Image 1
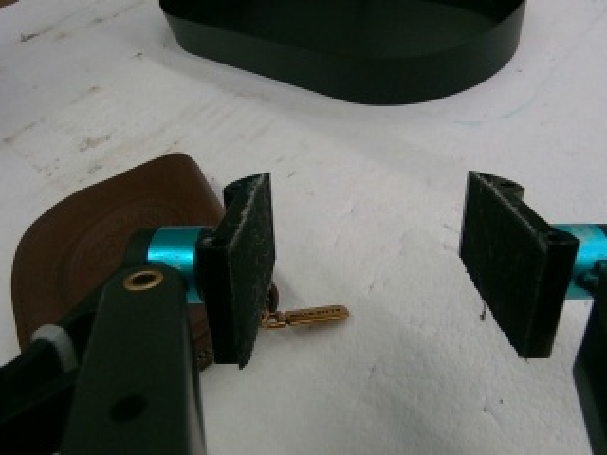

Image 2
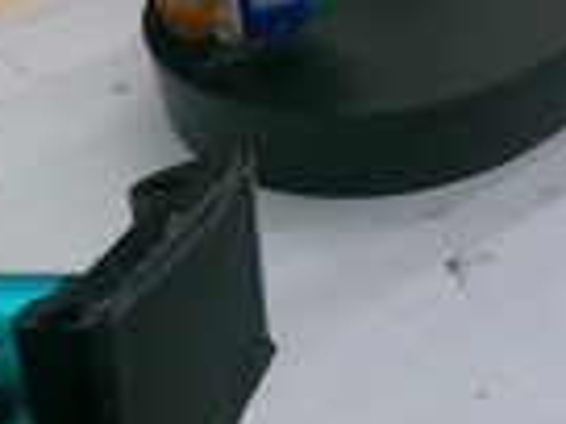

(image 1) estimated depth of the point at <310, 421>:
135mm
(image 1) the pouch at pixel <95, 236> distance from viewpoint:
175mm
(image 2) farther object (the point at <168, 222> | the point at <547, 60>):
the point at <547, 60>
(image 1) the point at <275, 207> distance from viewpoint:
202mm
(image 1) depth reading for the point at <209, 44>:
305mm
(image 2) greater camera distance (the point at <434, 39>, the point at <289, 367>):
the point at <434, 39>
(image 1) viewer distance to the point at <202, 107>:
278mm
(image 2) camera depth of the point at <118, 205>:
291mm
